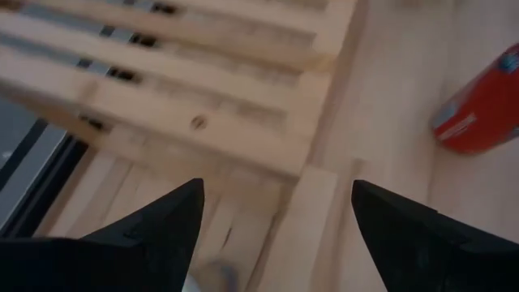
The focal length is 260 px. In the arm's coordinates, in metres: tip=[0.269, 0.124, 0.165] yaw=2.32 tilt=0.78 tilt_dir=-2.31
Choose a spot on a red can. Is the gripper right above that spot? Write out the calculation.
Red can: at (476, 120)
Spot straight below the gripper: (287, 239)
Gap right in the picture: about 0.180 m
Gap up in the picture: about 0.096 m
Picture right, in the arm's axes = (cos(yaw), sin(yaw)) = (cos(2.32), sin(2.32)) = (-0.681, 0.732)
Picture up, in the arm's axes = (-sin(yaw), cos(yaw)) = (-0.732, -0.681)
Move = gap right * picture right + gap up * picture up = 0.180 * (-0.681, 0.732) + 0.096 * (-0.732, -0.681) = (-0.193, 0.066) m
Target = tip + move = (0.269, 0.124) + (-0.193, 0.066) = (0.076, 0.190) m
Length of the move = sqrt((-0.193)^2 + 0.066^2) = 0.204 m
Lined up (within 0.02 m)? 0.204 >= 0.02, so no
